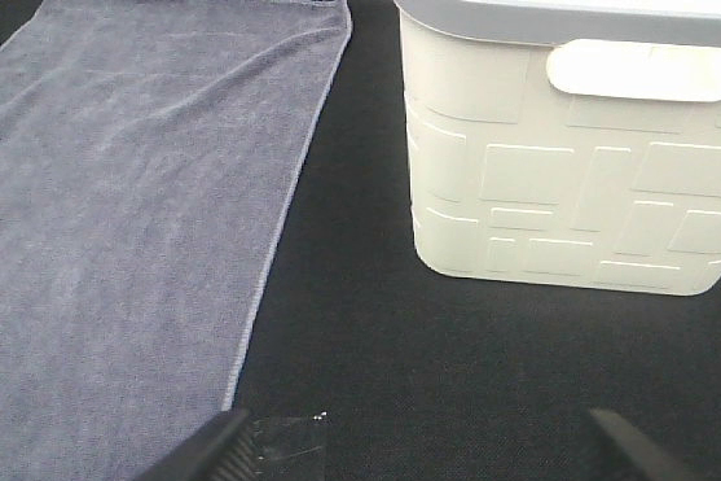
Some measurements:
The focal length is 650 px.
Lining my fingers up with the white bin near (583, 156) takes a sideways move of 9 centimeters to the right.
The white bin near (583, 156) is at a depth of 33 centimeters.
